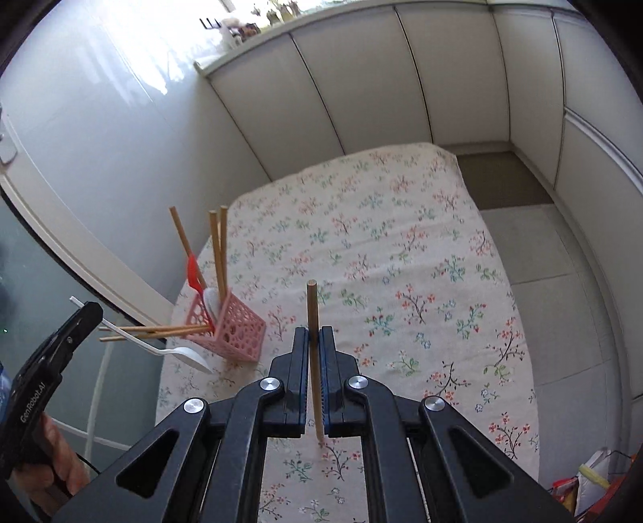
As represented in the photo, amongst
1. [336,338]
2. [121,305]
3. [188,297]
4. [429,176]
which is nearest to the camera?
[336,338]

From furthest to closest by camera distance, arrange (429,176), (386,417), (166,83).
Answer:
(166,83) > (429,176) > (386,417)

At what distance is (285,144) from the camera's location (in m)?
1.01

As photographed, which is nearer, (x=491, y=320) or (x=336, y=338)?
(x=491, y=320)

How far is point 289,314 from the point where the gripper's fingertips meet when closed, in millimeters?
255

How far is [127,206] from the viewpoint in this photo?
1.614ft

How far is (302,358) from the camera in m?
0.10

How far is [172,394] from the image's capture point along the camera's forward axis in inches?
14.36

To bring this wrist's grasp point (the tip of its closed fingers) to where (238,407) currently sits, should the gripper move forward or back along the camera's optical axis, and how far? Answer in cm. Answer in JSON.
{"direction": "back", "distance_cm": 6.2}

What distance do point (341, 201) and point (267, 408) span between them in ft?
1.55

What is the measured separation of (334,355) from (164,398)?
44.6 cm

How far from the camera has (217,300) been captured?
297mm

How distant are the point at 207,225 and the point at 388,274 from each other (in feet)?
2.15

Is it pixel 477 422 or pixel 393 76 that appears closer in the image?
pixel 477 422

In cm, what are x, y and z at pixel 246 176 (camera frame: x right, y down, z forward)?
(-30.1, -42.5, 101.1)

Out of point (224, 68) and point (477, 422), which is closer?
point (477, 422)

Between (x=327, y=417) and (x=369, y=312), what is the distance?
0.27m

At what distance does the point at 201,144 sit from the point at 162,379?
0.78 meters

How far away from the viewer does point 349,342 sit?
1.033 feet

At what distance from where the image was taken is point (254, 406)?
0.07m

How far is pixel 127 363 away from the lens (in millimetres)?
356

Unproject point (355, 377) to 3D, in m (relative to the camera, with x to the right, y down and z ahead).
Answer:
(0.015, 0.038, 0.082)

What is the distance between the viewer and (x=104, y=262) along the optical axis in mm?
338

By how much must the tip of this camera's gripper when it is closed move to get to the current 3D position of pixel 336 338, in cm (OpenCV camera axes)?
(3.0, 5.4, 19.7)

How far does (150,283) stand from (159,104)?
1.935 feet

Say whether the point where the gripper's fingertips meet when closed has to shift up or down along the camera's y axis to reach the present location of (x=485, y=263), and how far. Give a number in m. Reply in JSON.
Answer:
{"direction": "up", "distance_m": 0.049}

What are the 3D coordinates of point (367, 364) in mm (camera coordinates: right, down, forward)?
(66, 115, 288)
